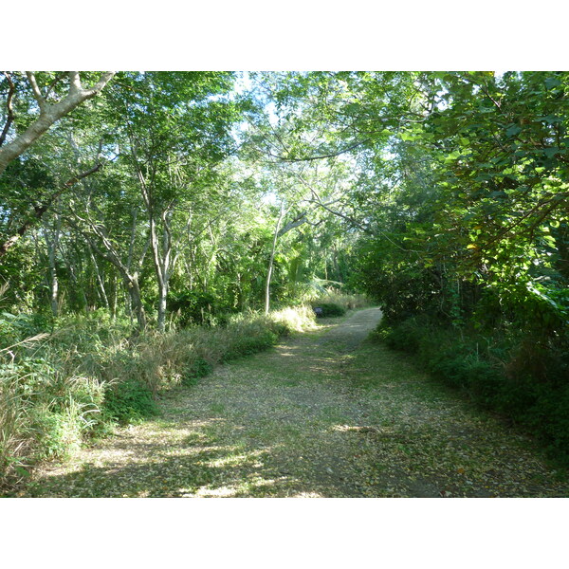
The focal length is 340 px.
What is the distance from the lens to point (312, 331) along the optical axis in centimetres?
1144

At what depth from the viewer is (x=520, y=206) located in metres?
2.64

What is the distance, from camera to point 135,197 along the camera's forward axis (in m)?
7.95

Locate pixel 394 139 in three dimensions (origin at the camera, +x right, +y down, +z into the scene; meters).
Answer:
(1.93, -2.53, 5.89)

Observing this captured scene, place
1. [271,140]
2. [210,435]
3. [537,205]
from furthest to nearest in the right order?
[271,140] → [210,435] → [537,205]

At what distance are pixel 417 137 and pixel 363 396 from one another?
3.64 meters

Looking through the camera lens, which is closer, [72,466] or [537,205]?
[537,205]

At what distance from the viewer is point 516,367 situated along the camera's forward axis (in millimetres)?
3713

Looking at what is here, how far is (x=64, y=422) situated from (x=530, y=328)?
4.62m

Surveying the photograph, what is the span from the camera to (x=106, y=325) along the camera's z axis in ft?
19.0

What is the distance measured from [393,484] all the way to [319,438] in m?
0.96

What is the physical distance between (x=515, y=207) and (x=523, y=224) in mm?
162

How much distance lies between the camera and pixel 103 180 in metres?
7.55

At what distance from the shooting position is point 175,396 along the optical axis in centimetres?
489

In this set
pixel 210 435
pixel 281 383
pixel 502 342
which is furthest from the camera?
pixel 281 383

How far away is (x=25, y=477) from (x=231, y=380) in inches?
135

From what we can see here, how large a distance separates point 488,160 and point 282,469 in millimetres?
2815

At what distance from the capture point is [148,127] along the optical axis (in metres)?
5.56

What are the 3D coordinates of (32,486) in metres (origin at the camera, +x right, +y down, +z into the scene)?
(-1.84, 1.47, 2.46)

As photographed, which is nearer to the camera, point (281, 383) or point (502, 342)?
point (502, 342)

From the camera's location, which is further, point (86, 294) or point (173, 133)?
point (86, 294)

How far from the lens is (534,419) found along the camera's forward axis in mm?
3170

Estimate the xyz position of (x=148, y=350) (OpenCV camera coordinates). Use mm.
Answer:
(-2073, 1004, 5125)
